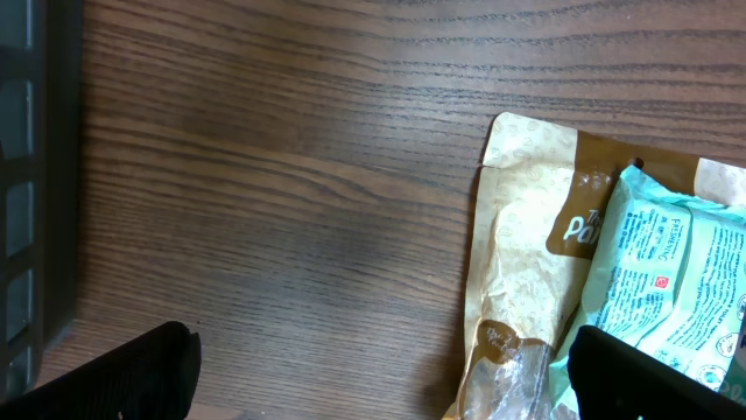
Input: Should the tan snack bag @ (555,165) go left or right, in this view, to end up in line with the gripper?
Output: left
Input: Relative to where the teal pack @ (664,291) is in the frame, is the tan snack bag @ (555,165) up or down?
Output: up
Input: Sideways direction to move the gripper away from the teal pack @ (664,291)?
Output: left
